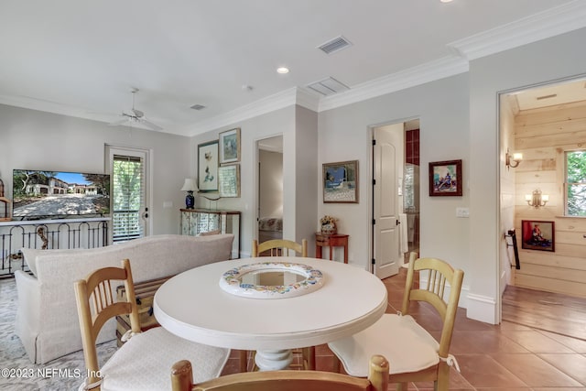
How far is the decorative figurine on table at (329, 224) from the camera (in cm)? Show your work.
Edge pixels: (328, 215), (328, 234)
Real size: about 29.5 cm
Apparent size = 234 - 215 = 19 px
Focal length: about 280 px
Depth = focal length * real size / apparent size = 280 * 29.5 / 19 = 434.7 cm
